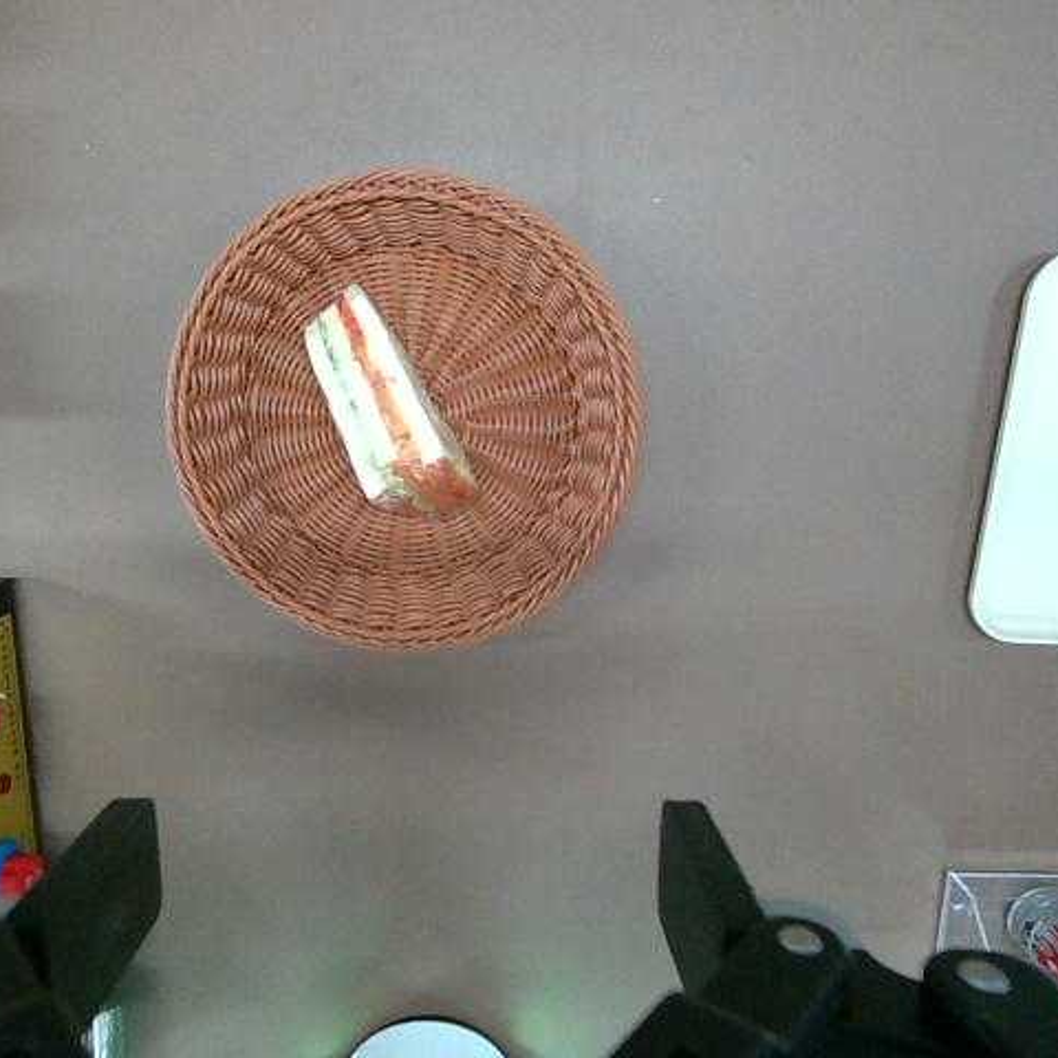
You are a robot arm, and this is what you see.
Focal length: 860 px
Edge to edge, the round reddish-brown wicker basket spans 292 mm.
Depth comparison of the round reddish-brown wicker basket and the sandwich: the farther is the round reddish-brown wicker basket.
